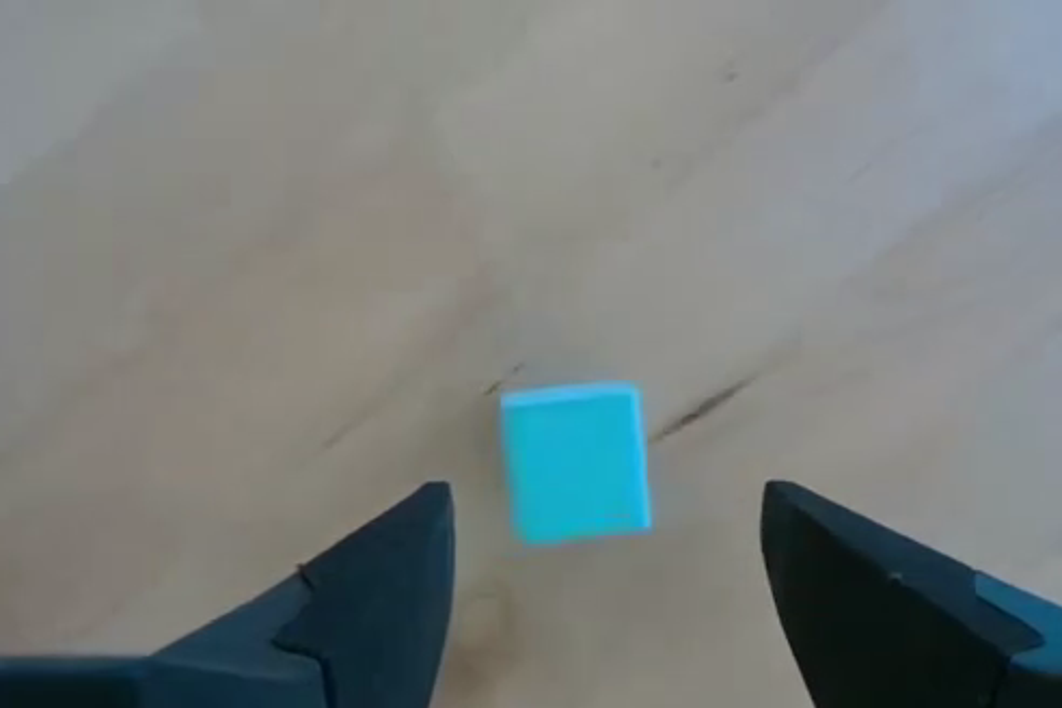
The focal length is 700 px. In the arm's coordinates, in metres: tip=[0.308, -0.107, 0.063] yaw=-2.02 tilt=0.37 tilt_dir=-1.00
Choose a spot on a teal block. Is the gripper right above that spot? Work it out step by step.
Teal block: at (573, 424)
Going straight down, the gripper lands at: (542, 478)
Offset right in the image ~ 0.007 m
Offset up in the image ~ 0.011 m
Image right, in the arm's axes = (cos(yaw), sin(yaw)) = (cos(-2.02), sin(-2.02)) = (-0.434, -0.901)
Image up, in the arm's axes = (-sin(yaw), cos(yaw)) = (0.901, -0.434)
Move = offset right * image right + offset up * image up = 0.007 * (-0.434, -0.901) + 0.011 * (0.901, -0.434) = (0.007, -0.011) m
New position = tip + move = (0.308, -0.107) + (0.007, -0.011) = (0.315, -0.118) m
Distance to move = sqrt(0.007**2 + (-0.011)**2) = 0.013 m
Lined up (within 0.02 m)? 0.013 < 0.02, so yes
